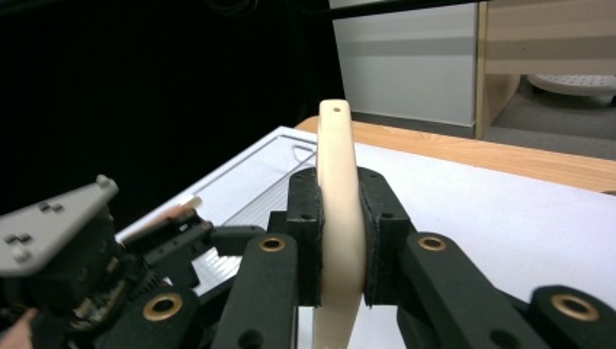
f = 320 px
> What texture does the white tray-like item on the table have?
It has an area of parallel ridges or grooves.
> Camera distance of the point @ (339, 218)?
roughly 89 mm
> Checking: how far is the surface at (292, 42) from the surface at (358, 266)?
roughly 1539 mm
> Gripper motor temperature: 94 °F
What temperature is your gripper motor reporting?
94 °F
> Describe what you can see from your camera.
A pale, cream-colored long object with a small hole near its tip is held upright between black gripper fingers. Behind it is a white table with a wood-colored edge, and a white tray-like item with a ridged area lies on it to the left. Another dark mechanical device is at the left edge, and the background on that side is black.
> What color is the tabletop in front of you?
The tabletop is white, with a light wood-colored edge.
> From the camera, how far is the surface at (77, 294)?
roughly 164 mm
